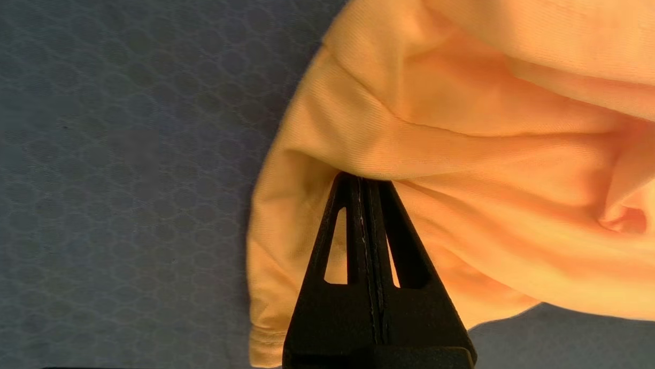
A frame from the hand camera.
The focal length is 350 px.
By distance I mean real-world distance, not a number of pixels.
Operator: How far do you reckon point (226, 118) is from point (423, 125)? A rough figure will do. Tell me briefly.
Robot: 66 millimeters or so.
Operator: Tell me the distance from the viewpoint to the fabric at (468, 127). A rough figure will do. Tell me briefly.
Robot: 112 millimeters.
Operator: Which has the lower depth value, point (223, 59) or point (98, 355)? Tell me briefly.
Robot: Should be point (223, 59).
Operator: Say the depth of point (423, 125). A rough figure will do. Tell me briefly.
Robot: About 112 millimeters.
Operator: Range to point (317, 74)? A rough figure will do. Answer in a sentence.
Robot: That's 99 millimeters.
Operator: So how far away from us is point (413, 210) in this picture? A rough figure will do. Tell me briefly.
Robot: Around 128 millimeters.
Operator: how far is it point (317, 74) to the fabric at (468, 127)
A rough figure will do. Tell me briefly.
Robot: Straight line: 52 millimeters.
